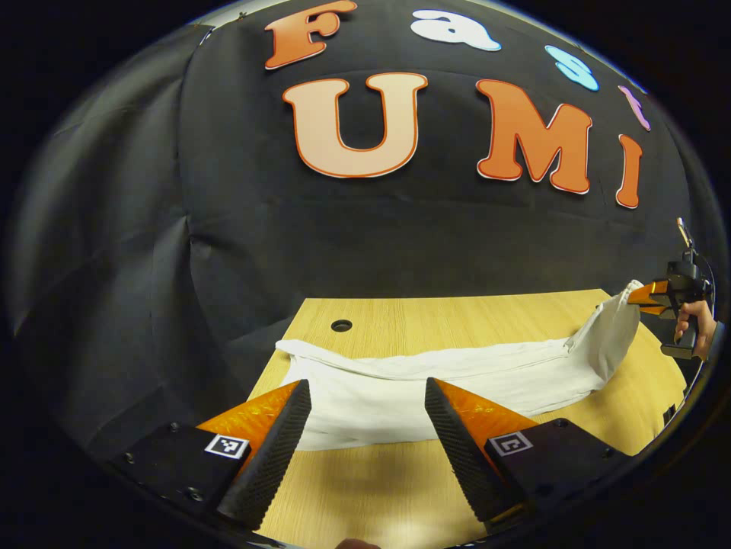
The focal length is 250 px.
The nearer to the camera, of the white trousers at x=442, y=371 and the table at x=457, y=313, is the white trousers.
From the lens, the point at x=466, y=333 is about 463 millimetres away.
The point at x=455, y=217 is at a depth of 429 millimetres.
